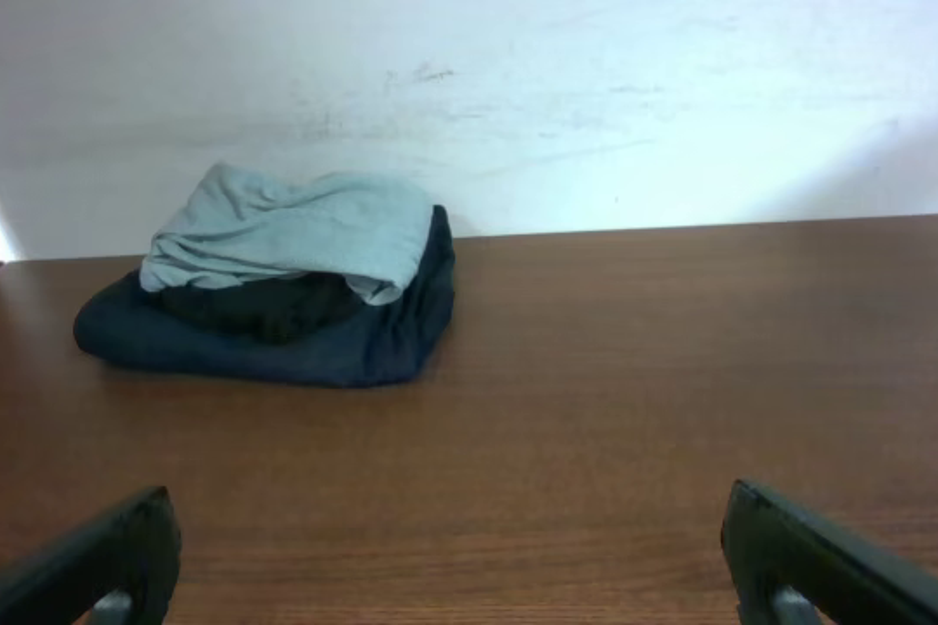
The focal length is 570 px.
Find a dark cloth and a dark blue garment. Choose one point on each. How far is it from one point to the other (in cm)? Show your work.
Dark cloth: pixel (277, 309), depth ≈ 40.5 cm
Dark blue garment: pixel (370, 349), depth ≈ 39.7 cm
Gap across the image ≈ 7.4 cm
Depth gap = 40.5 - 39.7 = 0.8 cm
Straight-line distance = sqrt(gap across the image^2 + depth gap^2) = sqrt(7.4^2 + 0.8^2) = 7.4 cm
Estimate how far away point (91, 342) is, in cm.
43.5
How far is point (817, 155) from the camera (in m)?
0.570
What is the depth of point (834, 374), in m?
0.379
